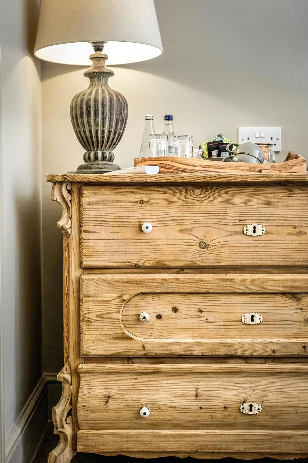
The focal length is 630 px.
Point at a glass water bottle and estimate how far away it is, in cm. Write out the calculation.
Position in the image: (146, 135)
Edges: (142, 157), (150, 114)
Apparent size = sqrt((150 - 142)^2 + (157 - 114)^2) = 44 px
True size ≈ 14.2 cm
Distance from the camera = focal length * true size / apparent size = 630 * 14.2 / 44 = 203.3 cm
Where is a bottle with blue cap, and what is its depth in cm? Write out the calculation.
Position in the image: (169, 133)
Edges: (168, 114), (171, 155)
Apparent size = sqrt((171 - 168)^2 + (155 - 114)^2) = 41 px
True size ≈ 13.5 cm
Distance from the camera = focal length * true size / apparent size = 630 * 13.5 / 41 = 207.4 cm
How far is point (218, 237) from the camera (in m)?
1.700
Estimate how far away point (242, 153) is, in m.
1.840
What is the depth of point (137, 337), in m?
1.715
